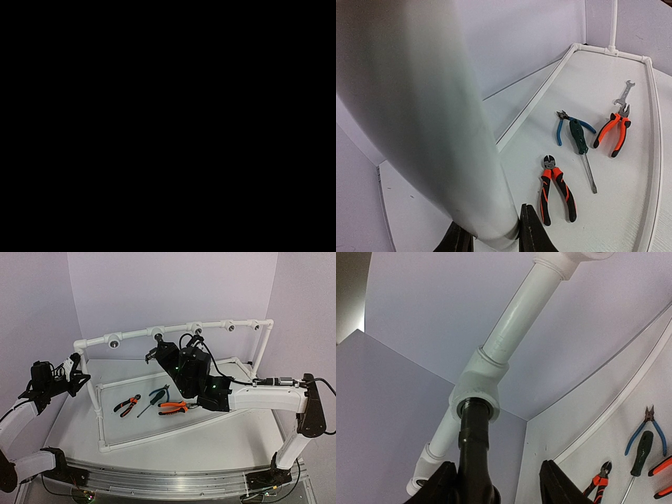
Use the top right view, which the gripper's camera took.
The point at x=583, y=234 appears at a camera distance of 255 millimeters.
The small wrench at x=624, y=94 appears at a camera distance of 490 millimeters.
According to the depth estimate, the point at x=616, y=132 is 395 millimeters from the camera.
